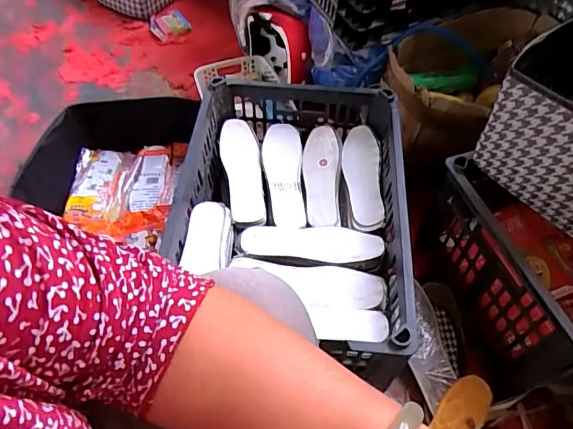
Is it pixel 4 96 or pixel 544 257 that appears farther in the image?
pixel 4 96

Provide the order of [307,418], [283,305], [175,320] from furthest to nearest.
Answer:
[283,305] > [175,320] > [307,418]

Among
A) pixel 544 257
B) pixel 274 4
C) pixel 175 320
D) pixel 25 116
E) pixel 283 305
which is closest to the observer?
pixel 175 320

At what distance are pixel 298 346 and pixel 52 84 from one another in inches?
51.59

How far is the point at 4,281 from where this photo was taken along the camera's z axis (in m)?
0.213

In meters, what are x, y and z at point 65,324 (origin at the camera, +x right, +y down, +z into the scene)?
(-0.117, 0.058, 0.243)

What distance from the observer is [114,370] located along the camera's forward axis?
0.919ft

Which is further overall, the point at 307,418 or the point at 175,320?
the point at 175,320

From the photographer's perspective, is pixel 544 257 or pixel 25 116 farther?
pixel 25 116

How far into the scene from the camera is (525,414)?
0.770 m

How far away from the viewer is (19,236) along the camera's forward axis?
228 mm

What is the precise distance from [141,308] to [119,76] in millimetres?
1204

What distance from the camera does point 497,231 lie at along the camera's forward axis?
0.701 m

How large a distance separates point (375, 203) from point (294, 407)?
1.853 ft

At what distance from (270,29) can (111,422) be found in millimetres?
1001

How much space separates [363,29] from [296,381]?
74.4cm

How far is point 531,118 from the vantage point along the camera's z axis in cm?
59.4

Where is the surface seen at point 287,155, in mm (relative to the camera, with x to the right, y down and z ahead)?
(1, -110, 850)

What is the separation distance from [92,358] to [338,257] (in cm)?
49.2

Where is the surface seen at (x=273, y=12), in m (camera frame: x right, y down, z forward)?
(-0.032, -0.494, 1.118)

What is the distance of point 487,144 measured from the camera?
676mm

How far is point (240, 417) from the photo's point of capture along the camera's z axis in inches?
10.73

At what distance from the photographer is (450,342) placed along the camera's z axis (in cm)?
80.2
